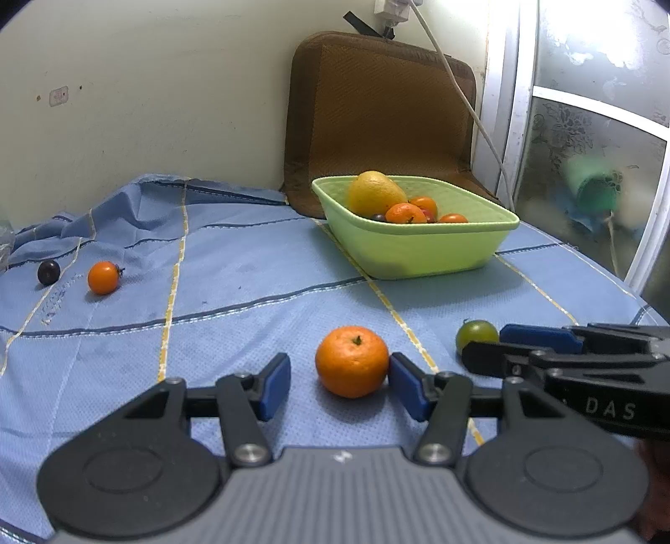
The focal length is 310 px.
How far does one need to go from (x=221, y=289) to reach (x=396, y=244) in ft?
0.452

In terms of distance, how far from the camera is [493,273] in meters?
0.278

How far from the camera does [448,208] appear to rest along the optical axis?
360 mm

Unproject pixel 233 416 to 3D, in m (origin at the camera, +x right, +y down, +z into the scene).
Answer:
(-0.029, 0.035, 0.075)

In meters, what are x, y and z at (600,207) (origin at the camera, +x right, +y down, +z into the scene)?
(0.471, -0.147, 0.410)

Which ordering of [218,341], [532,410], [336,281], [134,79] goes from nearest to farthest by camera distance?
1. [532,410]
2. [218,341]
3. [336,281]
4. [134,79]

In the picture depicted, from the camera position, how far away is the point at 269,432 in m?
0.134

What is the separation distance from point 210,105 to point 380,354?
40.9cm

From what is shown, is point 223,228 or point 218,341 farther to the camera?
point 223,228

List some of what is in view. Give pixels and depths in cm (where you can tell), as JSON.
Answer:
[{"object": "tangerine", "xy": [352, 362], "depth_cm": 14.2}, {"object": "dark round fruit", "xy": [48, 272]}, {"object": "light green basket", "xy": [419, 247], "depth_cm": 23.1}, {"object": "green tomato", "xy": [478, 335]}, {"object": "brown cushion", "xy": [377, 113], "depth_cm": 43.9}, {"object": "small orange tomato", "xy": [103, 277], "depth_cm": 20.5}]

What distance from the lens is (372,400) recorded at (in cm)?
15.5

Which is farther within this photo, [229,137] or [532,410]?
[229,137]

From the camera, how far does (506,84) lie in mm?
472

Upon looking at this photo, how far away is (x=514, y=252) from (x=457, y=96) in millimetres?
353

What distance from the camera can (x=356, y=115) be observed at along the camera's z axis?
42.8 cm

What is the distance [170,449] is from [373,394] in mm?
119

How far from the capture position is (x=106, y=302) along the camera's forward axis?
0.203m

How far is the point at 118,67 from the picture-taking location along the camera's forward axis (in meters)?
0.257
